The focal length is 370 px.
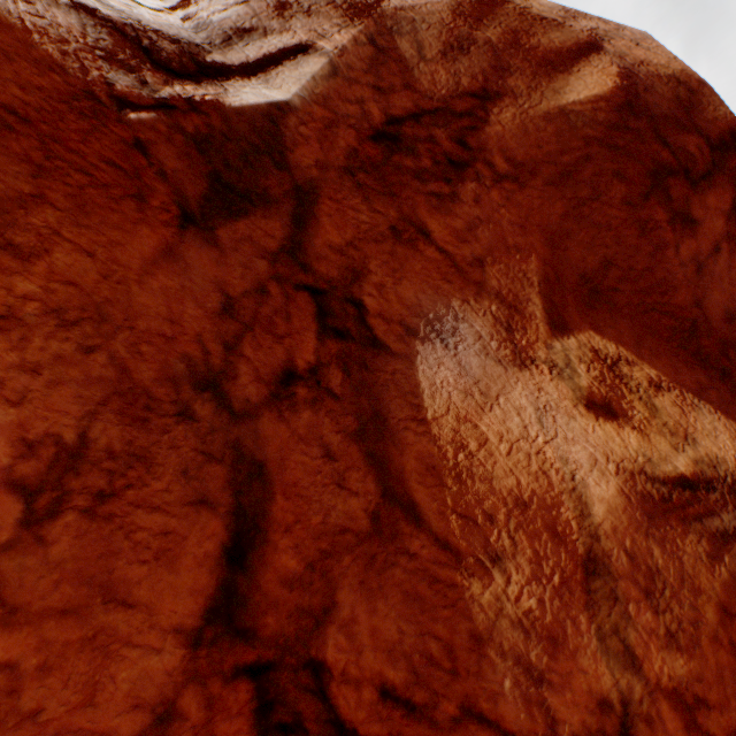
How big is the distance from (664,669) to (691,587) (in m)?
0.60

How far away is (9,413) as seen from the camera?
1.71 meters

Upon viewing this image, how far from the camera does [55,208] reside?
2.10 m

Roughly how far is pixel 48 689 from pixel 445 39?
6.14 m

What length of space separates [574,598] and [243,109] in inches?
176

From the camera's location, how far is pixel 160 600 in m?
1.82

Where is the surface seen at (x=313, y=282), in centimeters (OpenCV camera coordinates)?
(-44, -69, 297)

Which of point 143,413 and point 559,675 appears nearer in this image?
point 143,413

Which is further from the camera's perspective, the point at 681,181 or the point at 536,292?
the point at 681,181

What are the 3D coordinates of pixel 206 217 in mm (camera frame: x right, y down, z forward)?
(-1183, -1098, 2693)

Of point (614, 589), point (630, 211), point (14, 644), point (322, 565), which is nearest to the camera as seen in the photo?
point (14, 644)

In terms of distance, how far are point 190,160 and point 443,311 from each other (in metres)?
2.29

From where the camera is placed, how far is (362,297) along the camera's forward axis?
10.1ft

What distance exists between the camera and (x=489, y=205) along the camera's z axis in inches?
147

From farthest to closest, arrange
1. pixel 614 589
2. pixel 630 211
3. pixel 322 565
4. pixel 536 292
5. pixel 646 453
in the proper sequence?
pixel 630 211, pixel 536 292, pixel 646 453, pixel 614 589, pixel 322 565

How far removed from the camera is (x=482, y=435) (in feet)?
9.14

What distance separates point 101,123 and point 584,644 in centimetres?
460

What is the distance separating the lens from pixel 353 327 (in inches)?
116

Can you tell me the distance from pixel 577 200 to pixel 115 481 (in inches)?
183

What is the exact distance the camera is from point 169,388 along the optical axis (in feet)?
6.84

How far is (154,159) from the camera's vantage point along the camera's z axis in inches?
101

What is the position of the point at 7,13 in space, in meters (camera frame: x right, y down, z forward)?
(-2.23, -2.20, 2.28)

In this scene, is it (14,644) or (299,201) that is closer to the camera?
(14,644)
